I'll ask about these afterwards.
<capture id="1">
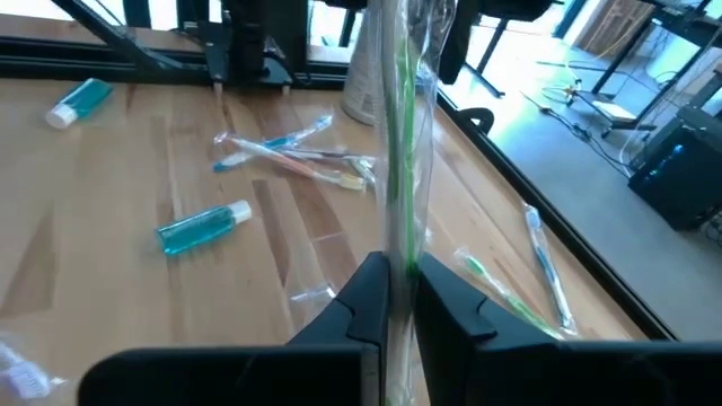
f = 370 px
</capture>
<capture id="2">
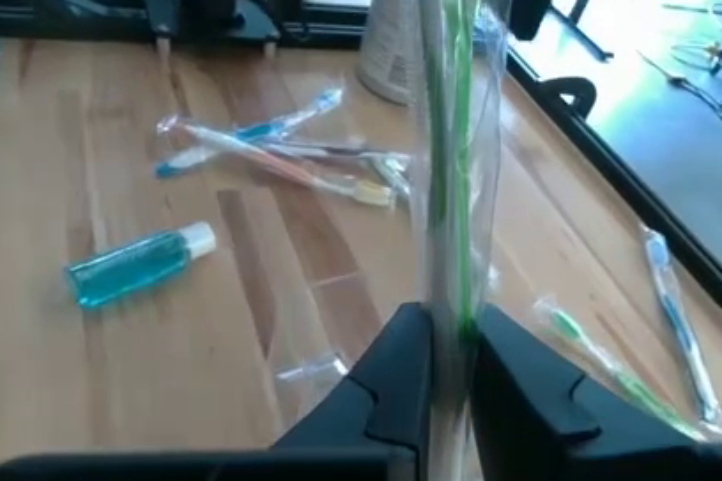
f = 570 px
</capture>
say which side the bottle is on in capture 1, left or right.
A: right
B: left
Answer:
B
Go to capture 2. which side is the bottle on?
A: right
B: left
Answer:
B
